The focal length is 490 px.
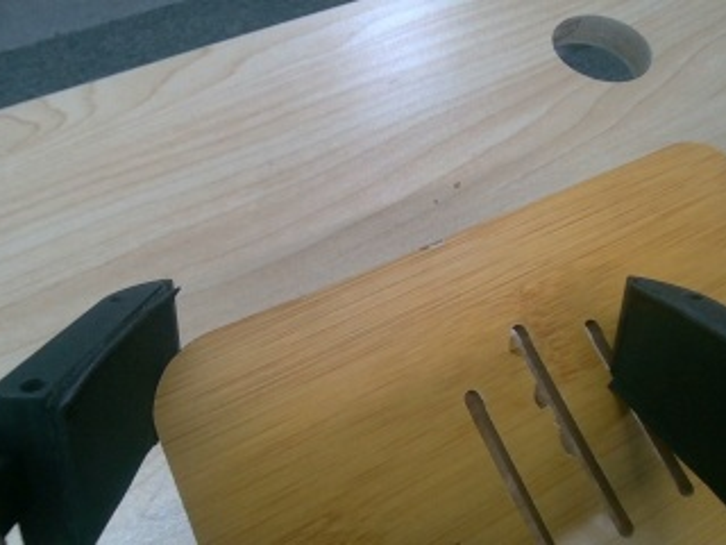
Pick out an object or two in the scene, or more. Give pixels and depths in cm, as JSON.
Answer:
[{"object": "board", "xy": [339, 443], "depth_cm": 8.0}]

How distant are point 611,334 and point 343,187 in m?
0.13

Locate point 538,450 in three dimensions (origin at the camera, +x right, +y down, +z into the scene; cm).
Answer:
(3.0, 3.0, 8.5)

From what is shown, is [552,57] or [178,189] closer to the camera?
[178,189]

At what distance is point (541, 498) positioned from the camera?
83mm

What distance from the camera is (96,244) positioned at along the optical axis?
0.18m

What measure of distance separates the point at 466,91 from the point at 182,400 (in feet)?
0.66

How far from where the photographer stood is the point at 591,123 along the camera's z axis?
0.23m

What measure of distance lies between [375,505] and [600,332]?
0.05 metres

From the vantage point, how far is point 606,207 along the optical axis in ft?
0.33

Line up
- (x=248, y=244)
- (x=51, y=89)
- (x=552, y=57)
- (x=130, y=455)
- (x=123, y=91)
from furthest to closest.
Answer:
1. (x=51, y=89)
2. (x=552, y=57)
3. (x=123, y=91)
4. (x=248, y=244)
5. (x=130, y=455)

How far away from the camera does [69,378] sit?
0.06 metres

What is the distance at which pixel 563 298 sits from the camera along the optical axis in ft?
0.31

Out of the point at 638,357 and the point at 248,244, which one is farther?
the point at 248,244

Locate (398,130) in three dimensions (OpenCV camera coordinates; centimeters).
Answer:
(1.5, -6.3, 21.8)

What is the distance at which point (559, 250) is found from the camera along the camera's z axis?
0.317ft

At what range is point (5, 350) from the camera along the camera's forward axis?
0.16 meters
